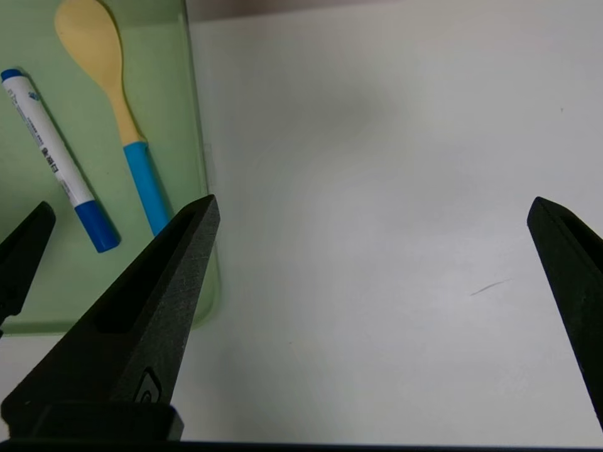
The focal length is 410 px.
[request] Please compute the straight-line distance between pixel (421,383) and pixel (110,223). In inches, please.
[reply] 11
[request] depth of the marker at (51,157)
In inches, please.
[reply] 12
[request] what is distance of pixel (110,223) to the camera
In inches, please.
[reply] 13
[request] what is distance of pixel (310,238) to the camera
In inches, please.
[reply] 12
